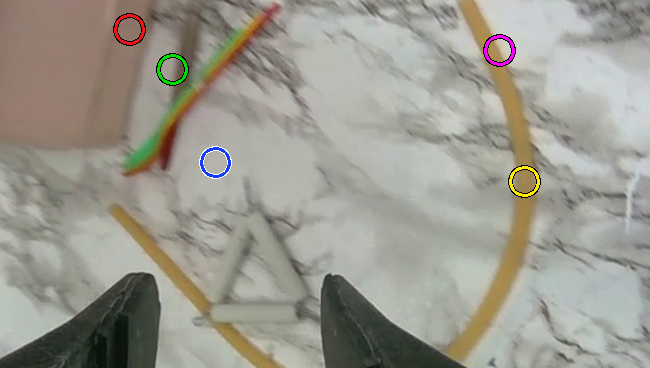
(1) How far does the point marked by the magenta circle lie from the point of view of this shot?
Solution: 11.7 in
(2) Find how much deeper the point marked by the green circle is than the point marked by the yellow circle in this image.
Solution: 3.9 in
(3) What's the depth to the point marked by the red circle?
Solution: 14.7 in
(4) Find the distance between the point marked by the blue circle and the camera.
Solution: 14.2 in
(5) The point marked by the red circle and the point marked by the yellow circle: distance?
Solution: 9.9 in
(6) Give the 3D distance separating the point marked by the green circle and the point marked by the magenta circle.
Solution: 8.0 in
